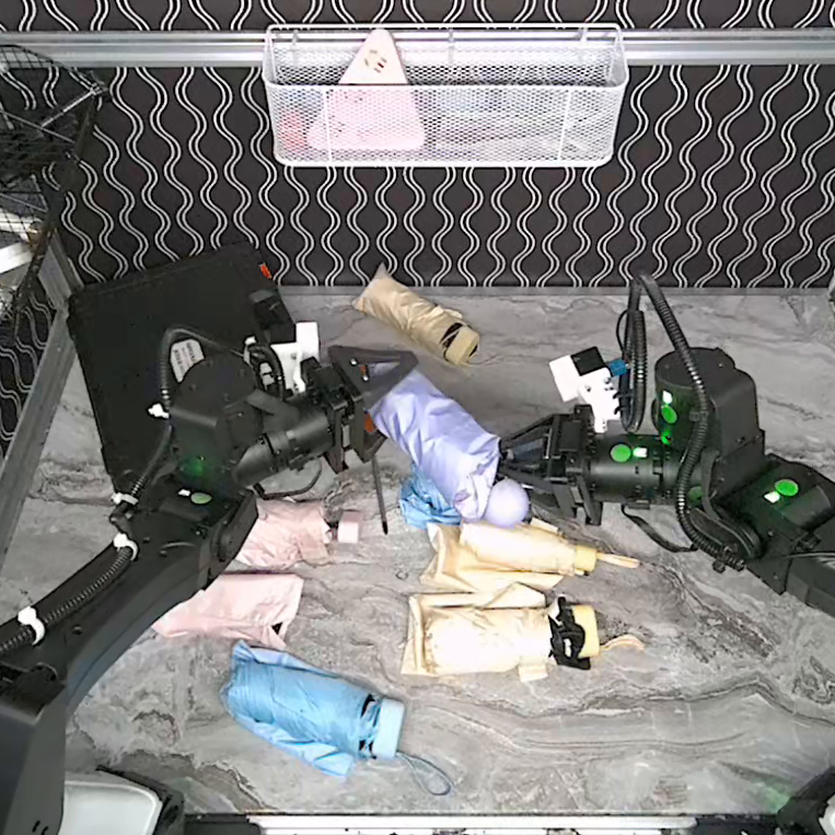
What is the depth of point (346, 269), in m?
1.254
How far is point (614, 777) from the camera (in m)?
0.814
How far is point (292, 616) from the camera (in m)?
0.890
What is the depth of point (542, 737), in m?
0.835
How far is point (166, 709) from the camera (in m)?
0.851
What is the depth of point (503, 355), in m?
1.152
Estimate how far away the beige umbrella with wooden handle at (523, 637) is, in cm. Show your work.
Real size ~ 9.3 cm
Endpoints: (523, 592), (523, 682)
Size in pixels = 682 - 592 = 90 px
Focal length ~ 820 px
Depth = focal length * real size / size in pixels = 820 * 9.3 / 90 = 84.7 cm
